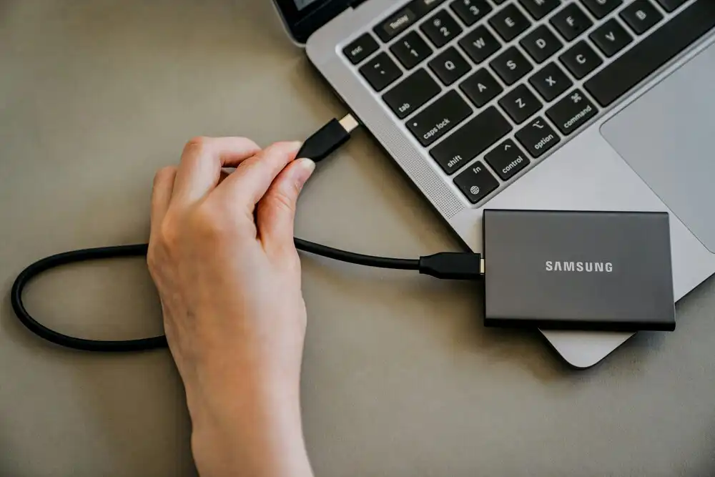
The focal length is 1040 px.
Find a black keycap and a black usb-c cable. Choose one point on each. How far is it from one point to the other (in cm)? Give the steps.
Black keycap: at (470, 140), depth ~ 49.2 cm
Black usb-c cable: at (307, 150), depth ~ 50.0 cm
Difference across the image ~ 7.8 cm
Depth difference = 50.0 - 49.2 = 0.8 cm
Total distance = sqrt(difference across the image**2 + depth difference**2) = sqrt(7.8**2 + 0.8**2) = 7.8 cm
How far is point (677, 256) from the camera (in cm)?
47.3
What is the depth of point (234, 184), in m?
0.473
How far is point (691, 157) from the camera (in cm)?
48.9
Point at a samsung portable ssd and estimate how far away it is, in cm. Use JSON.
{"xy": [578, 269], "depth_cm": 46.5}
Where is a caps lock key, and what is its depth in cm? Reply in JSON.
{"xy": [439, 118], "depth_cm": 49.6}
